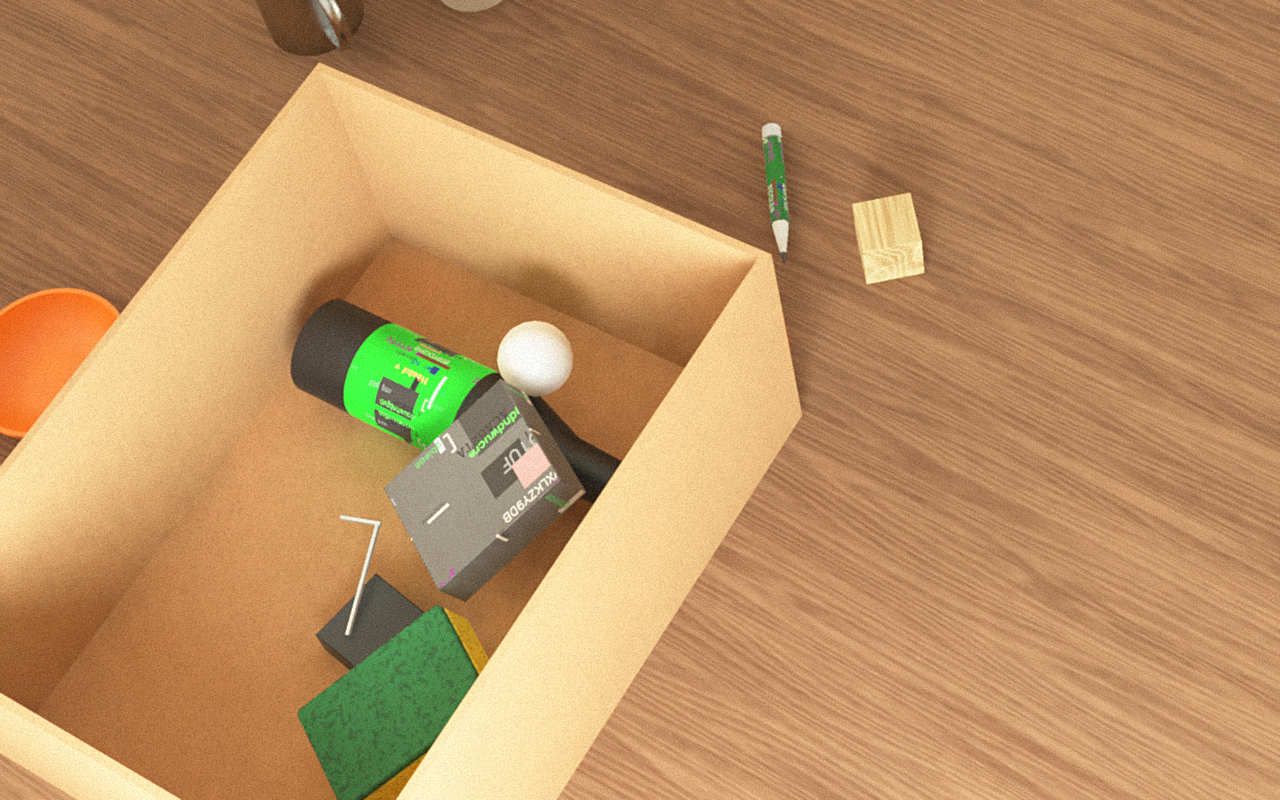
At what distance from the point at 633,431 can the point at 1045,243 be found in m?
0.272

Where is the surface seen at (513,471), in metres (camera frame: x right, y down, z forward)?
(-0.069, 0.039, 1.282)

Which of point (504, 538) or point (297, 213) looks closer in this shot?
point (504, 538)

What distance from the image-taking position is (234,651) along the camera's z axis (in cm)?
135.4

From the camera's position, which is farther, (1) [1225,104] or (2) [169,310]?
(1) [1225,104]

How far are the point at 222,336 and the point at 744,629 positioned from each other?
0.346 metres

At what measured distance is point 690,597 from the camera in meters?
1.330

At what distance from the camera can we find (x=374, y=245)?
147.1 centimetres

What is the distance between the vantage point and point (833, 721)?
127.9cm

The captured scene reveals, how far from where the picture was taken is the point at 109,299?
4.915 ft

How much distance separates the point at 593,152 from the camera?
1498mm

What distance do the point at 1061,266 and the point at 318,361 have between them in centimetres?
44.3

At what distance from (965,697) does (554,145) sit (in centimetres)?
45.9

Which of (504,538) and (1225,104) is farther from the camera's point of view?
(1225,104)

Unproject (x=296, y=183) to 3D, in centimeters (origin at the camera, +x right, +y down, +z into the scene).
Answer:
(-19.9, -12.6, 136.7)

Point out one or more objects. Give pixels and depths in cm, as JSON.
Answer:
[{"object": "box", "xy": [483, 491], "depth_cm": 128.9}, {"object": "cube", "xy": [888, 238], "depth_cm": 138.9}]

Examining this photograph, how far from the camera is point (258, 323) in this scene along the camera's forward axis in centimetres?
139.2

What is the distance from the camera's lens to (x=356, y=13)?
5.157 feet
